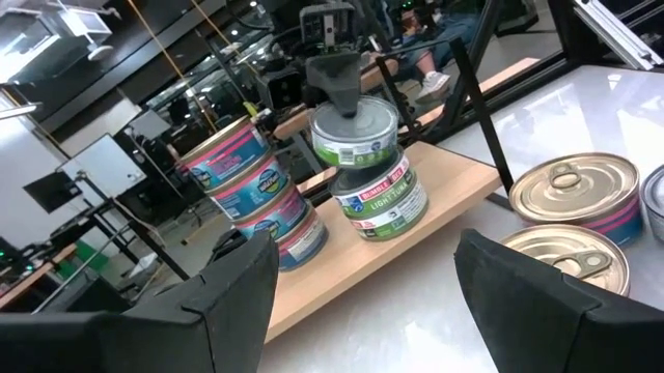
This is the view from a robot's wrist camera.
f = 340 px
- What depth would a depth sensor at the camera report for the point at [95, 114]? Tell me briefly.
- 3.79 m, roughly.
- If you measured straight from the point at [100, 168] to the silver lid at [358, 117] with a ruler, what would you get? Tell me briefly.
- Somewhere around 4.00 m.
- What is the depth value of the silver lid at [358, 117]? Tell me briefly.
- Approximately 0.33 m.
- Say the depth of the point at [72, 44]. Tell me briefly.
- 3.53 m.
